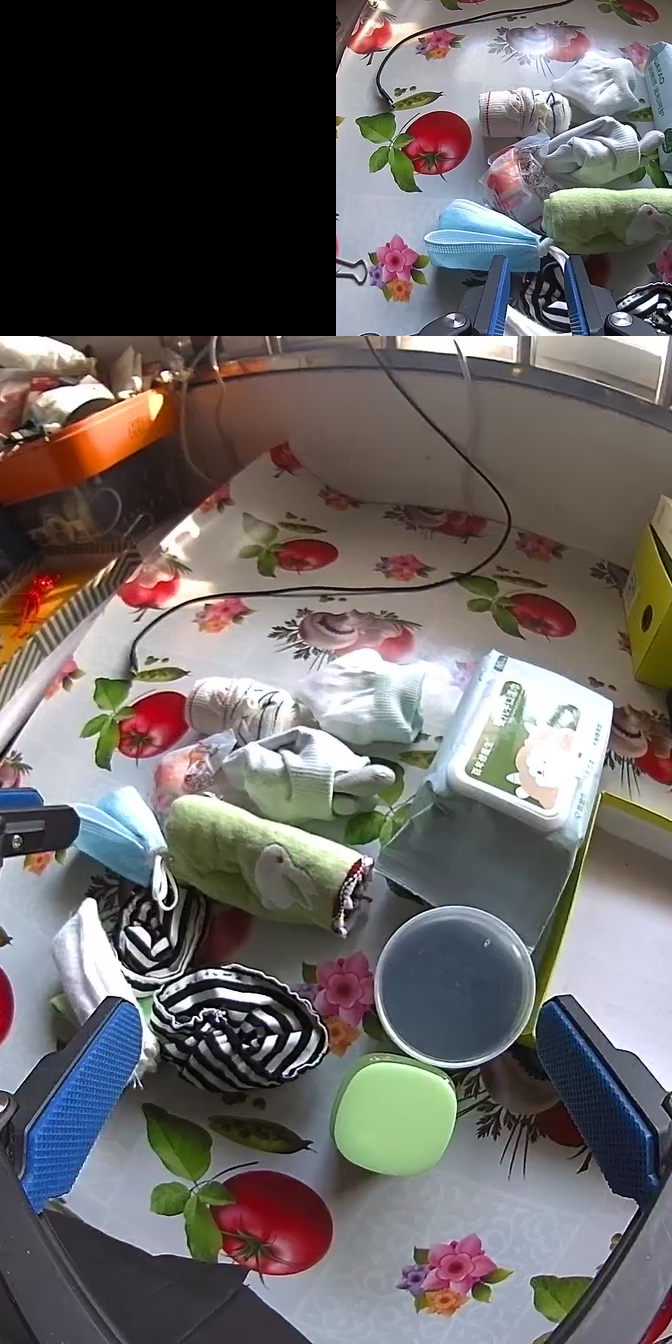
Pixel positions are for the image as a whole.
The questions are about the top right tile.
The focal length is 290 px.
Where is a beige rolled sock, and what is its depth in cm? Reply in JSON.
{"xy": [522, 108], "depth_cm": 23.0}
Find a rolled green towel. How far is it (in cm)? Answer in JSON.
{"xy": [616, 219], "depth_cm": 19.9}
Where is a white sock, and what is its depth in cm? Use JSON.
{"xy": [597, 83], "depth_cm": 24.9}
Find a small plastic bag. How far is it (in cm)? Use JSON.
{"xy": [513, 181], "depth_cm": 22.0}
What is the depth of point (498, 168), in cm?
22.2
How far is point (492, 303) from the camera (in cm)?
8.6
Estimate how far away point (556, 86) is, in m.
0.255
